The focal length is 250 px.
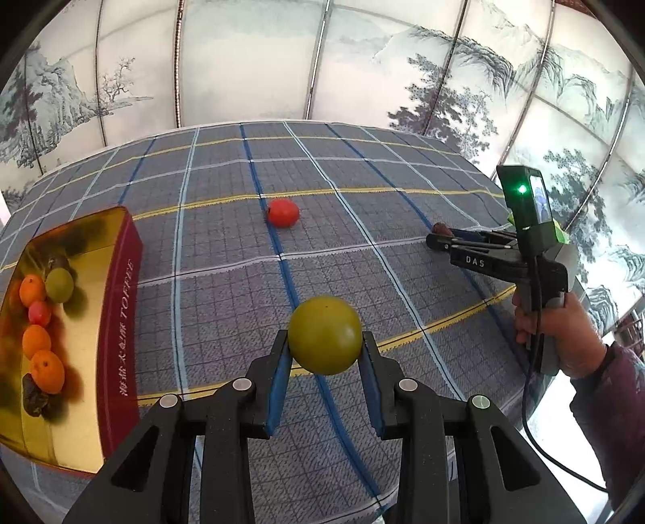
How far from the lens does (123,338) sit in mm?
132

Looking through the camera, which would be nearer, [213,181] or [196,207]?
[196,207]

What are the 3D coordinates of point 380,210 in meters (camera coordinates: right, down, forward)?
(0.076, -0.084, 0.317)

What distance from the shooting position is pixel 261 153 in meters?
0.378

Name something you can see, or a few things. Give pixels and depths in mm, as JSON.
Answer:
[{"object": "worktop", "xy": [226, 290], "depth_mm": 200}, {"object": "green fruit", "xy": [325, 335], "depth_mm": 96}]

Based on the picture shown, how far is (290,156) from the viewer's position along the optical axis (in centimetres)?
38.1

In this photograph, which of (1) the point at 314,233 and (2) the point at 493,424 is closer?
(2) the point at 493,424

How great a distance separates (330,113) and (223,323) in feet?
3.016

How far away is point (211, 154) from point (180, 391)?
37.4cm

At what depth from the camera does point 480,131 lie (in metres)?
0.830

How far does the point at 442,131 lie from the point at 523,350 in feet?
3.279

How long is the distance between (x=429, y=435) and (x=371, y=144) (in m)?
0.562

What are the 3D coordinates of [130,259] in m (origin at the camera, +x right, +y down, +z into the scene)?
(-0.175, -0.012, 0.174)

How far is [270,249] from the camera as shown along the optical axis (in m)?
0.238

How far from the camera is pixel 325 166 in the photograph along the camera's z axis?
0.376m

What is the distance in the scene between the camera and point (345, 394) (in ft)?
0.529

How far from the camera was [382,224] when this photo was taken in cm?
29.6

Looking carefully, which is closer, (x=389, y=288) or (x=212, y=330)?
(x=212, y=330)
